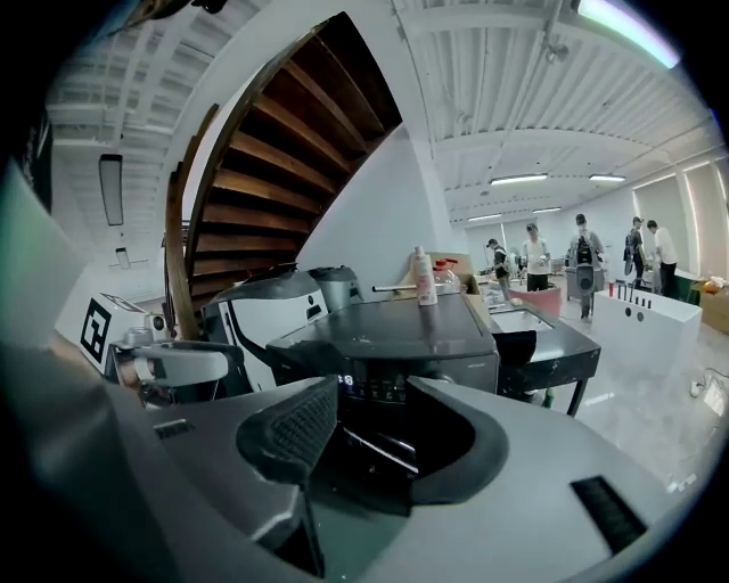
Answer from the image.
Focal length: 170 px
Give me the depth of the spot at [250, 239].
About 149.3 centimeters from the camera.

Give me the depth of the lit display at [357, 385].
About 32.3 centimeters from the camera.

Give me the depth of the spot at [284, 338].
About 52.7 centimeters from the camera.

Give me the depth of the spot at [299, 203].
About 154.2 centimeters from the camera.

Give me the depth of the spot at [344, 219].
About 178.9 centimeters from the camera.

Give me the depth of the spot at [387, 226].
About 168.2 centimeters from the camera.

